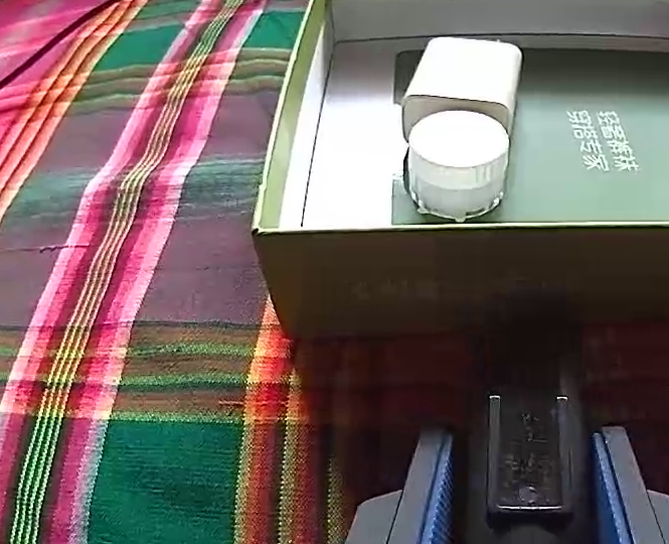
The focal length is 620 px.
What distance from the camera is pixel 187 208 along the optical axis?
189mm

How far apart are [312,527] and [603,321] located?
8.2 centimetres

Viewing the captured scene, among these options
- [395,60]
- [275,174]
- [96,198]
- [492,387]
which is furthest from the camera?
[395,60]

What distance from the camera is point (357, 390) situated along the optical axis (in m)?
0.140

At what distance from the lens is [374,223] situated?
0.171 meters

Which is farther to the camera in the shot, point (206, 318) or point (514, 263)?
point (206, 318)

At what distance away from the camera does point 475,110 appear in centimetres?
17.1

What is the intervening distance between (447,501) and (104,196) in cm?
15.1

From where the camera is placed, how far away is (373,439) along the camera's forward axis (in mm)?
131

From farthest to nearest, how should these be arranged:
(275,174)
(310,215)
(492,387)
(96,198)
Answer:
(96,198), (310,215), (275,174), (492,387)

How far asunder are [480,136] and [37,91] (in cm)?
21.2

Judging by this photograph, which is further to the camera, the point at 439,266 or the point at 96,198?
the point at 96,198

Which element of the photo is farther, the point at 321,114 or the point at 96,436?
the point at 321,114

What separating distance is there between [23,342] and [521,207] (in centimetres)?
15.0

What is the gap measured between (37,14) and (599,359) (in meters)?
0.365

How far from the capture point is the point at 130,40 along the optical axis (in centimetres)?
27.6

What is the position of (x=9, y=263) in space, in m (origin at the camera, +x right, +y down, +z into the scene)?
(-0.111, -0.003, 0.188)

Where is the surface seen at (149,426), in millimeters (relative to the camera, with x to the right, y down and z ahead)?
(-46, 36, 142)

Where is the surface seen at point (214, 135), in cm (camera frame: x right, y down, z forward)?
(-4.3, -4.6, 21.2)

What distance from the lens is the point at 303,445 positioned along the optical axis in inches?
5.24

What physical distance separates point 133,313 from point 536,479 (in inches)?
4.48

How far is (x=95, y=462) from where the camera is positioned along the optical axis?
13.8 cm

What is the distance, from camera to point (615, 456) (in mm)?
97
